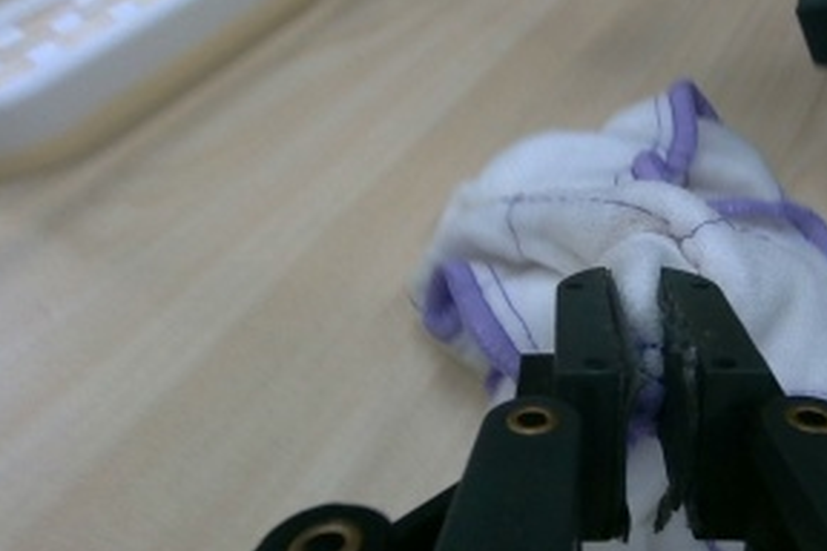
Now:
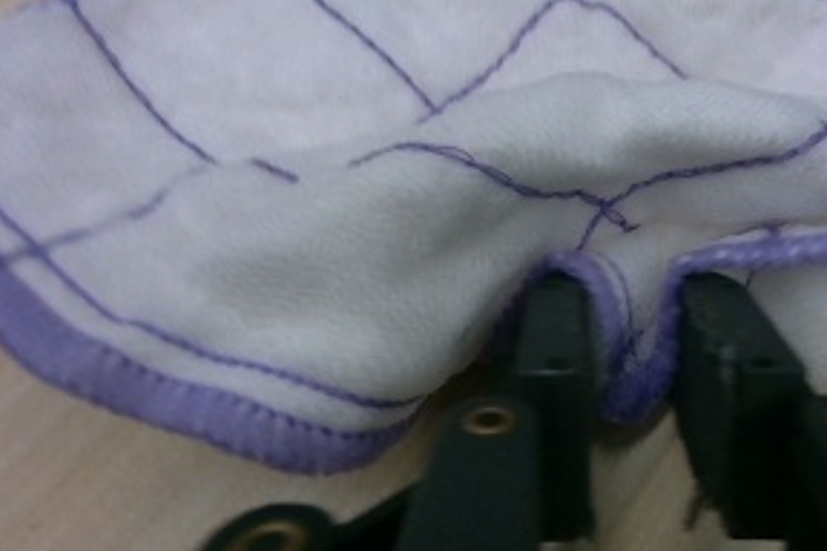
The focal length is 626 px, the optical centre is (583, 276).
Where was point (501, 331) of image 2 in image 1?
moved
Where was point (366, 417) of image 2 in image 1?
moved
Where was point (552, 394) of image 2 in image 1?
on the gripper
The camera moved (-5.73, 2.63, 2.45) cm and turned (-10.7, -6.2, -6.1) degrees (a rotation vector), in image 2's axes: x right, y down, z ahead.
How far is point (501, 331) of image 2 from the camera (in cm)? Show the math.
Same point in image 1: it moved, so can't triangulate
Depth by eye: about 9.2 cm
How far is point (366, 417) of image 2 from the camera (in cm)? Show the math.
Same point in image 1: it moved, so can't triangulate
Depth by eye: about 7.6 cm
